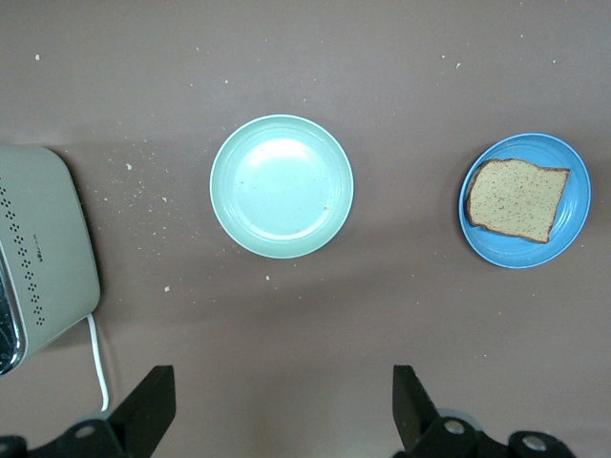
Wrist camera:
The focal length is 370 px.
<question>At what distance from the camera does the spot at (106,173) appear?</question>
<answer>51.6 cm</answer>
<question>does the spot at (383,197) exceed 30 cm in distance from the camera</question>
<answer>Yes</answer>
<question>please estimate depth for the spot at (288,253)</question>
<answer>53.4 cm</answer>
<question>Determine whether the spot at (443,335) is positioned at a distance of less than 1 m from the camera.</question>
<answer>Yes</answer>
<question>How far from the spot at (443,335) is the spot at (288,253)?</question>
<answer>28.4 cm</answer>
